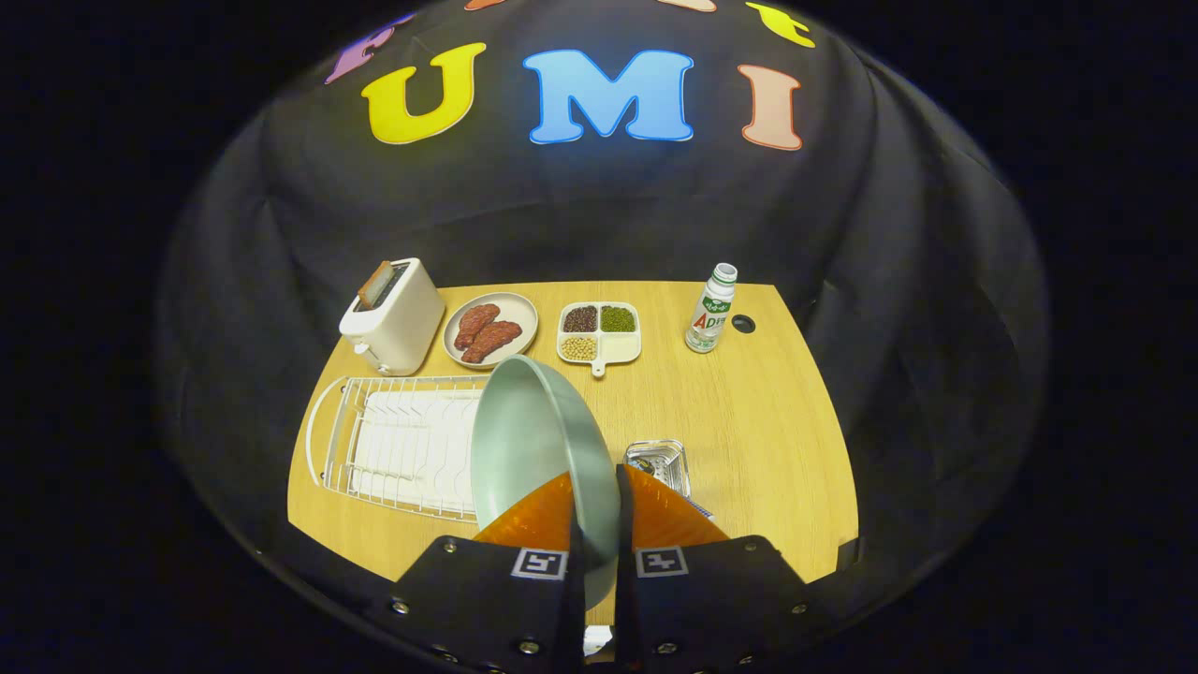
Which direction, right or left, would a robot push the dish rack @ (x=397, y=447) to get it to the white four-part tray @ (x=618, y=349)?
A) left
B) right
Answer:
B
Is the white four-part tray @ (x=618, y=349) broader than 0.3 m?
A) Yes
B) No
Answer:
B
